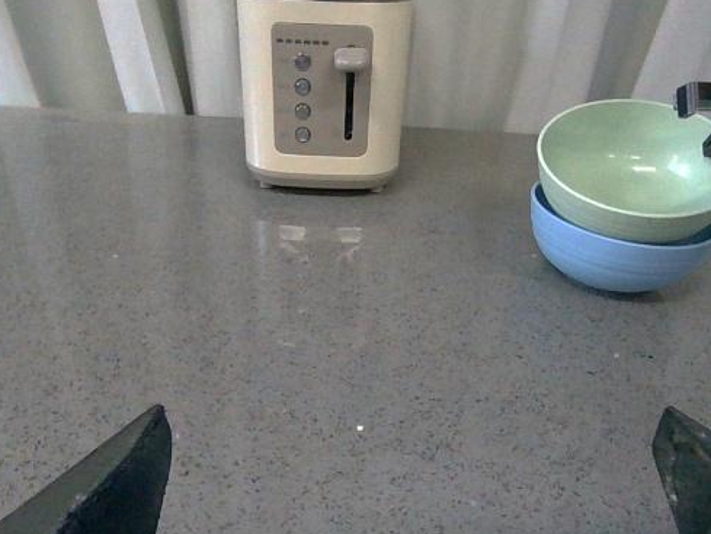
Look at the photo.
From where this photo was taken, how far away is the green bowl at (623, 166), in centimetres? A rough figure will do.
46 centimetres
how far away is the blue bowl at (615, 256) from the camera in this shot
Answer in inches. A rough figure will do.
15 inches
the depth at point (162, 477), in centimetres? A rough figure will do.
9 centimetres
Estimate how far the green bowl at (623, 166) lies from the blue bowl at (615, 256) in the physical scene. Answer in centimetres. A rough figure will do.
11 centimetres
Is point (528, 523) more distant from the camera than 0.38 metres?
No
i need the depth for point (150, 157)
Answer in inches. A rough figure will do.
26 inches
